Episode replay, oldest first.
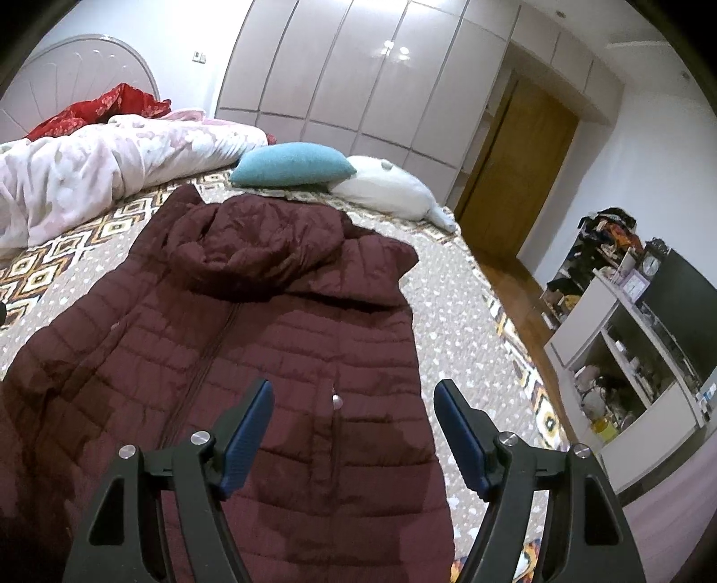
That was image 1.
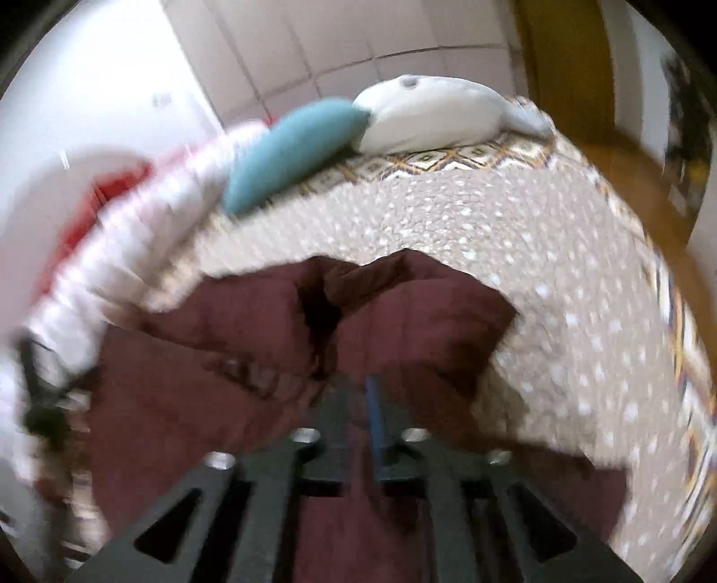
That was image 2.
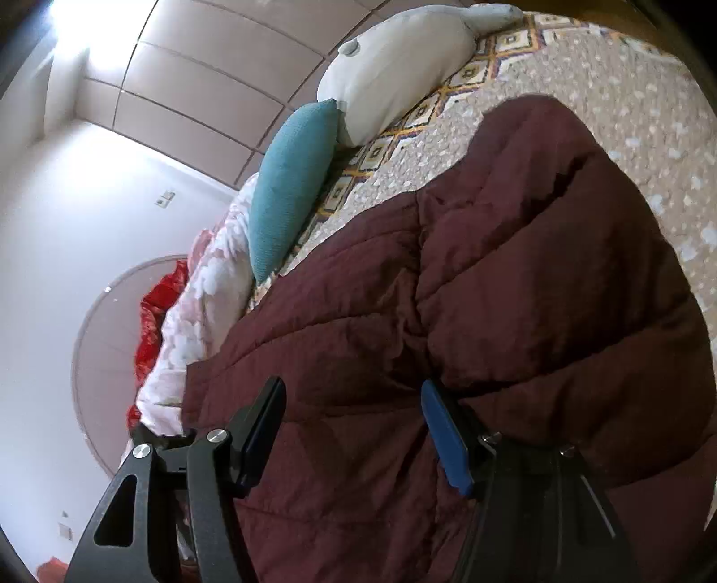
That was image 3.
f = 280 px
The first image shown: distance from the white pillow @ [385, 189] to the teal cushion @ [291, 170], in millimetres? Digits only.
326
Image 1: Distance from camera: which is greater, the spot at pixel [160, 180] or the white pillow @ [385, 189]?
white pillow @ [385, 189]
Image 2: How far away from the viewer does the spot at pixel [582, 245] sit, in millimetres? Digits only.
258
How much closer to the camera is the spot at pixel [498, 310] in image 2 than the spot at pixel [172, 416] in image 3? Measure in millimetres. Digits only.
368
